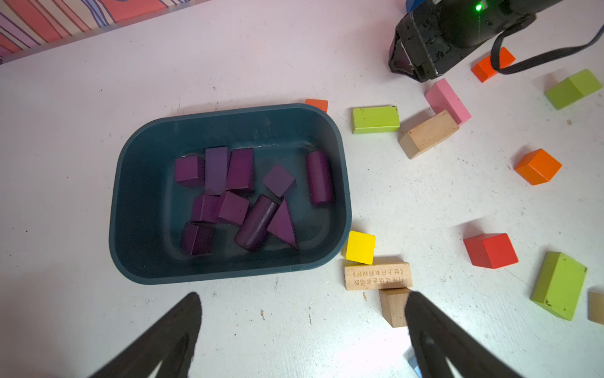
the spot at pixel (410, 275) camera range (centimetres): 23.8
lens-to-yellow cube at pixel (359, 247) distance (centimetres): 23.2
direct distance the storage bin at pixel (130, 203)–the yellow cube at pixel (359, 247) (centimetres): 25.5
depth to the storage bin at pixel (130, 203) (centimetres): 23.1
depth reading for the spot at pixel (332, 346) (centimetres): 23.8
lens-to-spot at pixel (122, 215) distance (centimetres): 22.1
